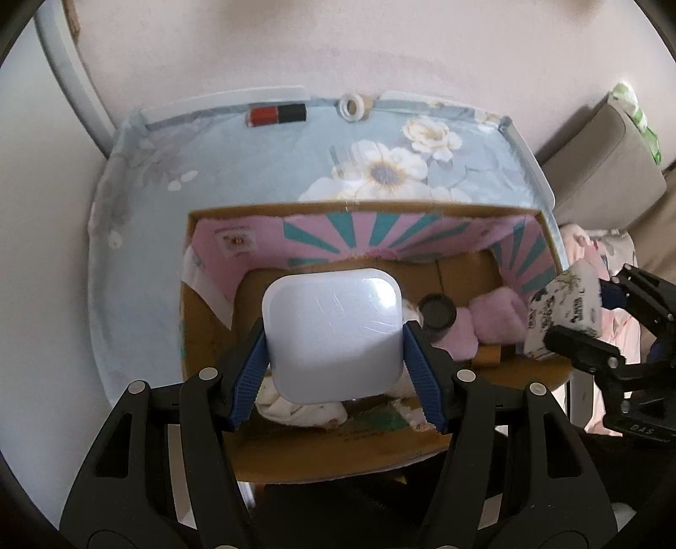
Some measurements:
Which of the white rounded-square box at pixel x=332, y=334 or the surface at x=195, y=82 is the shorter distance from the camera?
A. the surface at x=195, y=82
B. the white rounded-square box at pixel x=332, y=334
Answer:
B. the white rounded-square box at pixel x=332, y=334
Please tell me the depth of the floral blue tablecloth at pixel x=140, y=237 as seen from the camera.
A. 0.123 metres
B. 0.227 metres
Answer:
B. 0.227 metres
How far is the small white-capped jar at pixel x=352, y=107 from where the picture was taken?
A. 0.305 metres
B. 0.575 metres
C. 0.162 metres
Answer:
A. 0.305 metres
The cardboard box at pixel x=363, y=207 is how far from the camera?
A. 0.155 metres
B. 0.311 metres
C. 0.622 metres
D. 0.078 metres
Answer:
A. 0.155 metres
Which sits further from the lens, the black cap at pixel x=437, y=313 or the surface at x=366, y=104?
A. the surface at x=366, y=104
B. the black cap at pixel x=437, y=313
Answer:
A. the surface at x=366, y=104
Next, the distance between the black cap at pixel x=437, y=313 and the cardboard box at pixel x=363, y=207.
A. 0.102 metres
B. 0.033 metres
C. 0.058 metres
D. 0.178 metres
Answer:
A. 0.102 metres
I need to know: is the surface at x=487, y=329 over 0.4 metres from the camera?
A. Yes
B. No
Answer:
B. No
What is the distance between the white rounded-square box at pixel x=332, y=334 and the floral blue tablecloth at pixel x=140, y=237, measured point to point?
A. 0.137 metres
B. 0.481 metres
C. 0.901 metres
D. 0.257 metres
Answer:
D. 0.257 metres
